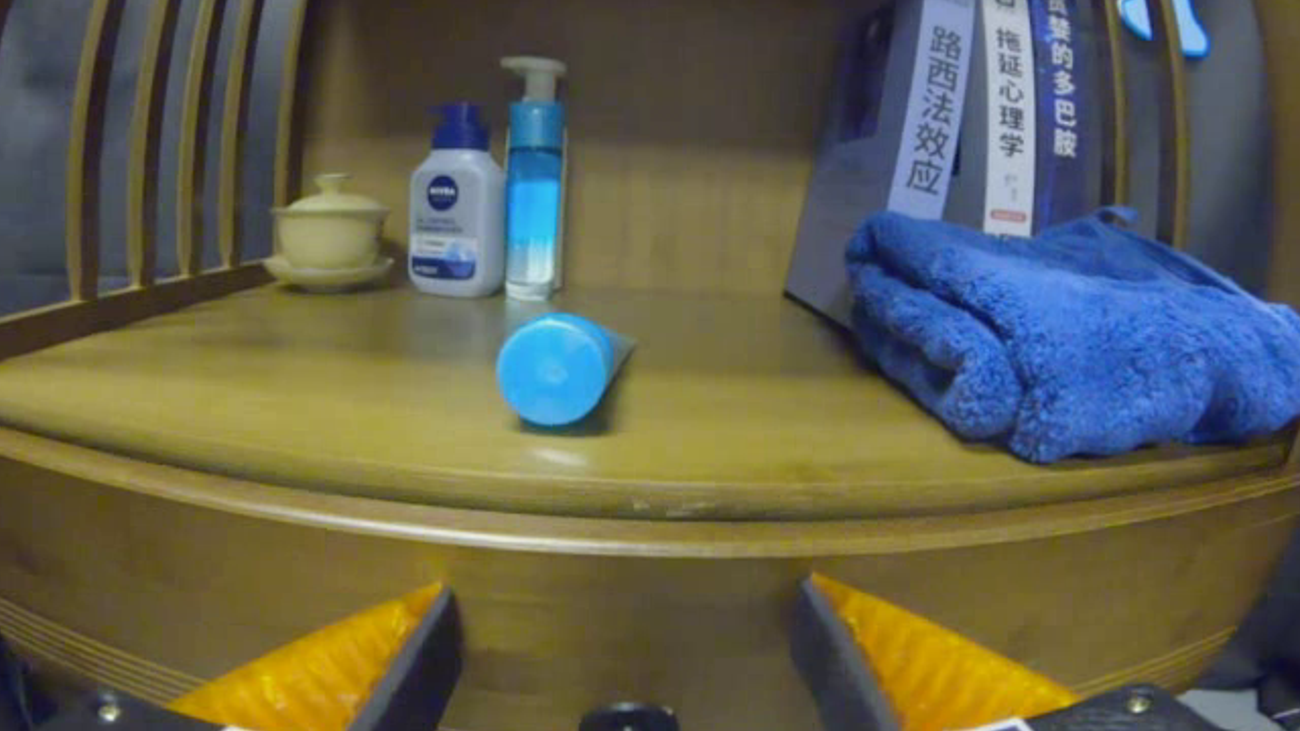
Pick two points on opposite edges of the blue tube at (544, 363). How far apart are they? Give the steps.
Actual size ≈ 3.3 cm
Edge pixels: (504, 340), (604, 398)
Apparent size = sqrt((604 - 504)^2 + (398 - 340)^2) = 116 px
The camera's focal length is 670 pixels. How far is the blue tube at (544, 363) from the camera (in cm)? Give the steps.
Distance = focal length * actual size / apparent size = 670 * 3.3 / 116 = 19.1 cm
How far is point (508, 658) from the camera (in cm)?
14.5
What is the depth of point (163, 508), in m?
0.136
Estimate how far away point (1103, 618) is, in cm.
15.5
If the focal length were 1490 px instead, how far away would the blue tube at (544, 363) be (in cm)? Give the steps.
Distance = focal length * actual size / apparent size = 1490 * 3.3 / 116 = 42.4 cm
